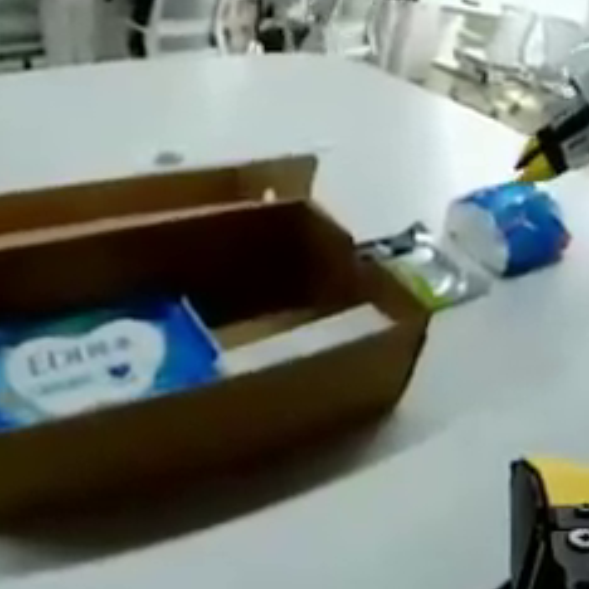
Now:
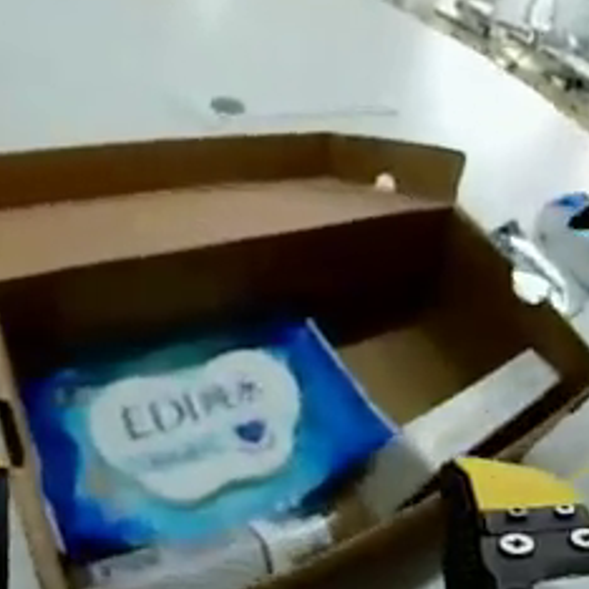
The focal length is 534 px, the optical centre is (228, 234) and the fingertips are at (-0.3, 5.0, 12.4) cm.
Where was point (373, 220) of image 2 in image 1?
[231, 213]
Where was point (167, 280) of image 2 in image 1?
[71, 268]
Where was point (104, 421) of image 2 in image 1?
[16, 365]
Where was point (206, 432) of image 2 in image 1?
[86, 370]
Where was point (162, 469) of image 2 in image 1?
[49, 394]
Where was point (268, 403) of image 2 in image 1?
[136, 352]
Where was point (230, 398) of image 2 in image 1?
[108, 349]
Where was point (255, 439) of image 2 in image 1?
[121, 375]
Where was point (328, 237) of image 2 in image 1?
[192, 228]
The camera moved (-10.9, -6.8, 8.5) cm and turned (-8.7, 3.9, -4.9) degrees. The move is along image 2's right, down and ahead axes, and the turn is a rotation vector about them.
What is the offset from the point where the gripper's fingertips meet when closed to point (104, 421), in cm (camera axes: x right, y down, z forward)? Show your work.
Same point in image 1: (16, 365)
Lens distortion: significant, but it mostly cancels in the depth
With the camera's turn undone = (16, 365) rotated by (8.7, -3.9, 4.9) degrees = (-29, 264)
Parallax in y = 264 - 421 = -157 px
Pixels from centre = 264 - 234 = 30 px
Depth = (focal length * move down - pixels from centre * move ahead) / parallax = (534 * (-6.8) - 30 * 8.5) / (-157) = (-3631.2 - 255) / (-157) = -3886.2 / (-157) = 24.8 cm
Right of the camera: about -6.1 cm
Down from the camera: about 9.2 cm
Offset = (right, down, depth) - fingertips = (-6.1, 9.2, 24.8) - (-0.3, 5.0, 12.4) = (-5.8, 4.2, 12.4) cm
Between the fingers? no
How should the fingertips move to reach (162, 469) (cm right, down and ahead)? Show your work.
Same point in image 1: (49, 394)
Lens distortion: significant, but it mostly cancels in the depth
With the camera's turn undone = (49, 394) rotated by (8.7, -3.9, 4.9) degrees = (4, 295)
Parallax in y = 295 - 469 = -174 px
Pixels from centre = 295 - 234 = 61 px
Depth = (focal length * move down - pixels from centre * move ahead) / parallax = (534 * (-6.8) - 61 * 8.5) / (-174) = (-3631.2 - 518.5) / (-174) = -4149.7 / (-174) = 23.8 cm
Right of the camera: about -3.2 cm
Down from the camera: about 11.3 cm
Offset = (right, down, depth) - fingertips = (-3.2, 11.3, 23.8) - (-0.3, 5.0, 12.4) = (-2.9, 6.3, 11.4) cm
Between the fingers? no
